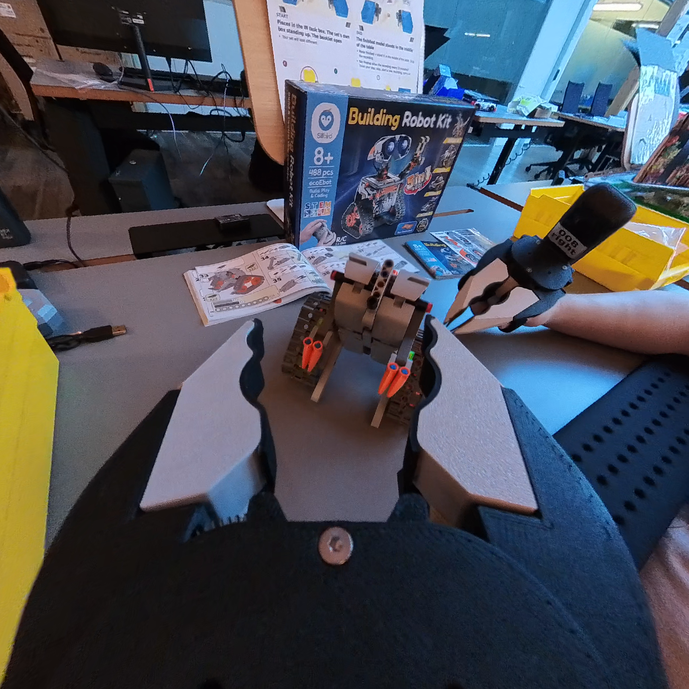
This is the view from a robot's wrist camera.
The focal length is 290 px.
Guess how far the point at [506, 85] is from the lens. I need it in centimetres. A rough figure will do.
It's roughly 497cm from the lens.
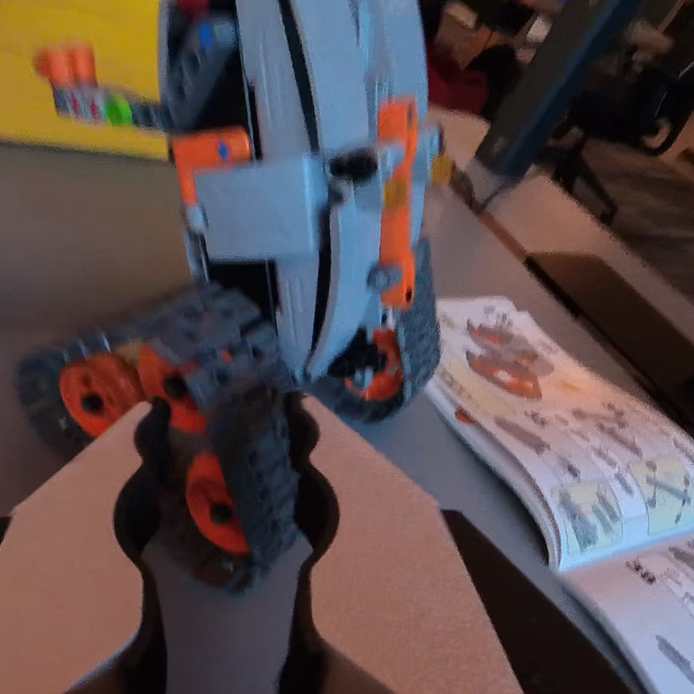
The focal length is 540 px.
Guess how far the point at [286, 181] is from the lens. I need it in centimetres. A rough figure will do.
It's roughly 15cm from the lens.
